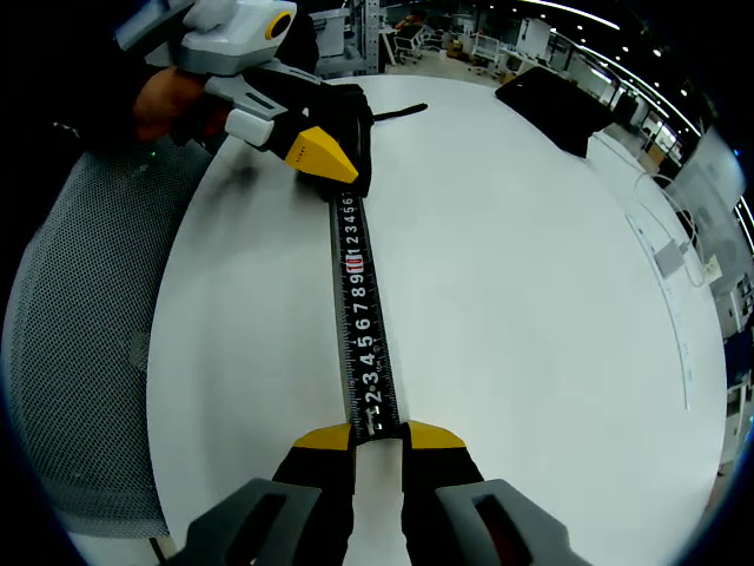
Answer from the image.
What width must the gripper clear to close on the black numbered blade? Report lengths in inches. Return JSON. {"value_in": 0.9}
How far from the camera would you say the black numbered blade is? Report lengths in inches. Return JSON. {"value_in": 4.5}
